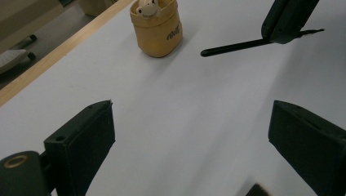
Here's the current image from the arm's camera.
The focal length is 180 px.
Please report the distance between the lens and the point at <114, 81>.
Options: 20.4 cm | 30.3 cm
-> 30.3 cm
Tell me the depth offset from the thin black stick at <232, 46> to the point at <162, 12>.
Options: 18.4 cm | 4.1 cm | 11.1 cm | 6.7 cm
-> 11.1 cm
How far into the scene is the point at <222, 122>, counting from the camera?
Options: 15.5 cm | 22.0 cm
-> 22.0 cm
how far away is the point at <199, 66> from the camera in this shot
Options: 67.0 cm | 28.3 cm | 43.5 cm
-> 28.3 cm
What distance separates the point at <175, 121> from the camera?
Options: 34.9 cm | 23.4 cm
-> 23.4 cm
What's the depth of the tan round holder at <157, 28> in this frame?
Options: 90.5 cm | 27.0 cm | 49.4 cm
-> 27.0 cm
please estimate depth for the point at <31, 40>
Options: 174.7 cm | 84.5 cm
-> 174.7 cm
In this picture, how far from the camera is the point at <82, 141>?
Options: 6.7 cm | 3.6 cm
-> 6.7 cm
